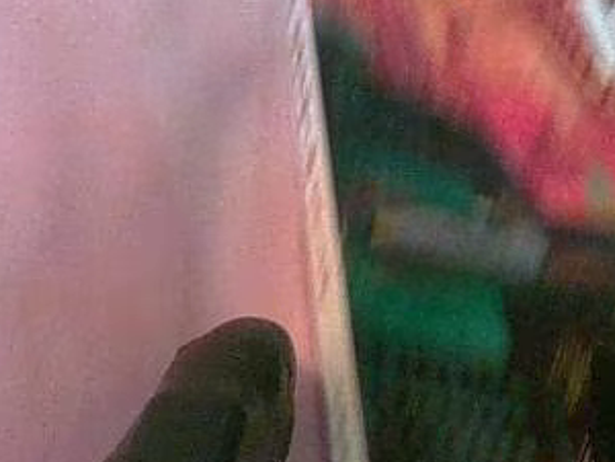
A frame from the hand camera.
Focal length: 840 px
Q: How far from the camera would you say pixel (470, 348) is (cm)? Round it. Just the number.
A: 11
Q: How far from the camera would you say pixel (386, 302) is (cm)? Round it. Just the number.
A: 11
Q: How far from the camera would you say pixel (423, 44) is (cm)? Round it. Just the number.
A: 14
